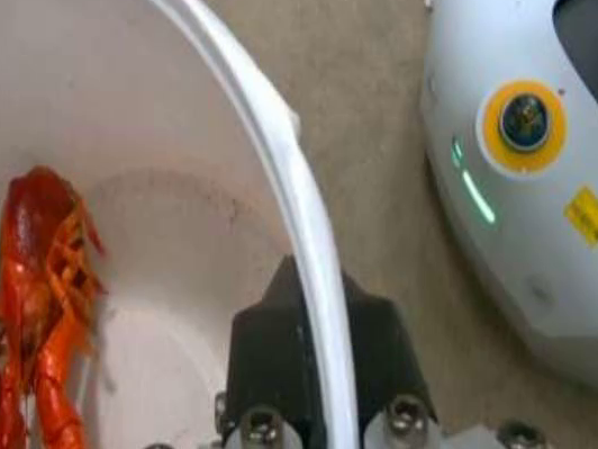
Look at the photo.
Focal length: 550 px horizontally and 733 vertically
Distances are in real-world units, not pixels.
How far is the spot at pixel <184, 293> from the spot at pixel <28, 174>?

7.7 centimeters

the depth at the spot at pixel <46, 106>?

21.0 centimeters

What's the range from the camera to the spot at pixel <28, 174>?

22.2 centimeters

